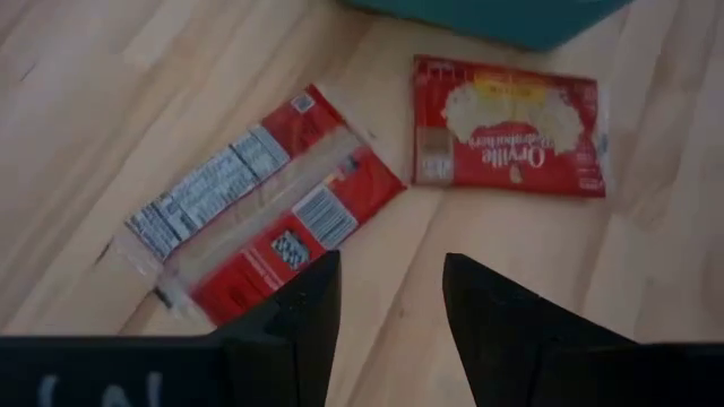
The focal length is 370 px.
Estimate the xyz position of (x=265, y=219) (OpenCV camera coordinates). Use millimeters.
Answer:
(-63, 8, 231)

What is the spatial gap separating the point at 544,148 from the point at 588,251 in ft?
0.290

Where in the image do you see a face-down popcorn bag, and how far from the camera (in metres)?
[266, 204], 0.234 metres

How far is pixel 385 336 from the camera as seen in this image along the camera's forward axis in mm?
245

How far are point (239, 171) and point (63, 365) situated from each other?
21.1 centimetres

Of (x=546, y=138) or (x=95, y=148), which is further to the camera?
(x=546, y=138)

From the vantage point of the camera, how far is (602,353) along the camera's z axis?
0.047 m

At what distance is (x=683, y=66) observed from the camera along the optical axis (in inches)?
13.45

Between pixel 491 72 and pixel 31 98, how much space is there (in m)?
0.320

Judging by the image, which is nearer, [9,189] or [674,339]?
[9,189]

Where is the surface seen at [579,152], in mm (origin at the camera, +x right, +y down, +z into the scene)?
(172, -44, 290)

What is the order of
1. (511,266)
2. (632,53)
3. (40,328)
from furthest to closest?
1. (632,53)
2. (511,266)
3. (40,328)

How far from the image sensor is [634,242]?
0.296m

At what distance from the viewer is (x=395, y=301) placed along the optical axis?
0.251m

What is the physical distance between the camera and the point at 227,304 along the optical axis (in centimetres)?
21.5

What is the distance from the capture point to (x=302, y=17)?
27.7 centimetres

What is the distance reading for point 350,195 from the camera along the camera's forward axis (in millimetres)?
243

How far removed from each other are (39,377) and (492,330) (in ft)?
0.232
